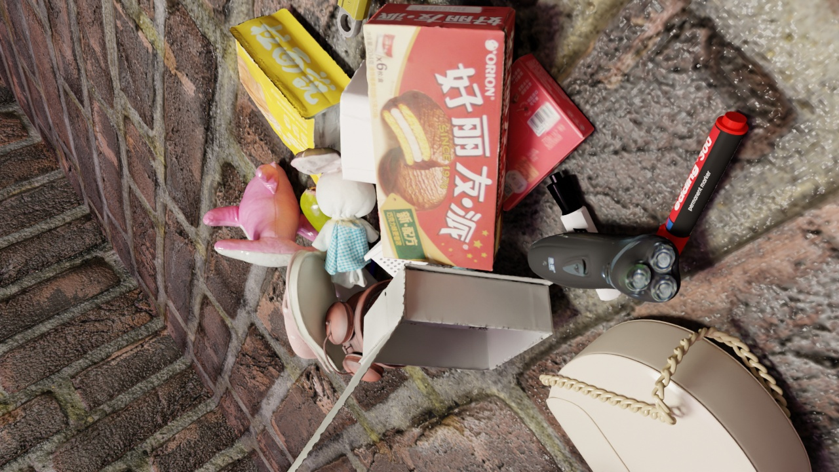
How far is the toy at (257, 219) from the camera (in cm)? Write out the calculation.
Edges: (262, 164), (309, 250)
Actual span parallel to the image plane ≈ 14.8 cm
Span in the image = √((309 - 262)² + (250 - 164)²) = 98 px
Focal length ≈ 600 px
Depth = focal length × actual span / span in the image = 600 × 14.8 / 98 = 90.6 cm
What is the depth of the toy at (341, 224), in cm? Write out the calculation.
Edges: (326, 148), (362, 287)
Actual span parallel to the image plane ≈ 18.7 cm
Span in the image = √((362 - 326)² + (287 - 148)²) = 144 px
Depth = focal length × actual span / span in the image = 600 × 18.7 / 144 = 77.9 cm
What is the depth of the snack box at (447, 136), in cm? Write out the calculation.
Edges: (440, 5), (423, 261)
Actual span parallel to the image plane ≈ 23.1 cm
Span in the image = √((440 - 423)² + (261 - 5)²) = 257 px
Depth = focal length × actual span / span in the image = 600 × 23.1 / 257 = 53.9 cm
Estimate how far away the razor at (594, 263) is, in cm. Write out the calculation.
Edges: (528, 265), (679, 269)
Actual span parallel to the image plane ≈ 12.6 cm
Span in the image = √((679 - 528)² + (269 - 265)²) = 151 px
Depth = focal length × actual span / span in the image = 600 × 12.6 / 151 = 50.1 cm
